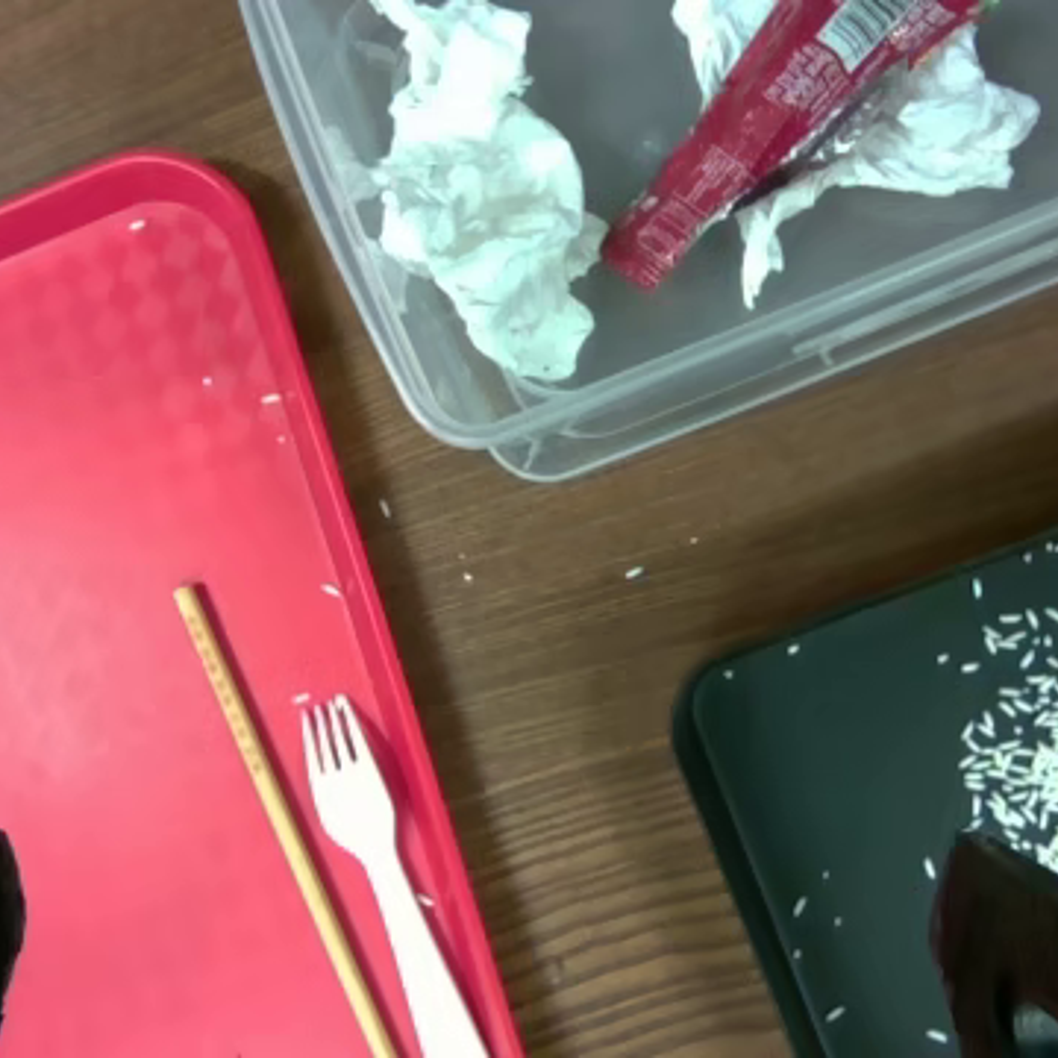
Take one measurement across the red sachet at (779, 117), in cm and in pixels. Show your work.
Real size ≈ 3.8 cm
Edges: (734, 66), (811, 154)
Size in pixels = √((811 − 734)² + (154 − 66)²) = 117 px
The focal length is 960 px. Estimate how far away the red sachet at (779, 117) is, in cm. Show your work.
Depth = focal length × real size / size in pixels = 960 × 3.8 / 117 = 31.2 cm
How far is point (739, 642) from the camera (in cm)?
32.1
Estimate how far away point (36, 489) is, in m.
0.360
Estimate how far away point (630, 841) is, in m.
0.324
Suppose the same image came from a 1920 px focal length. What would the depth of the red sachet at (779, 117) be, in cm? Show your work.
Depth = focal length × real size / size in pixels = 1920 × 3.8 / 117 = 62.4 cm
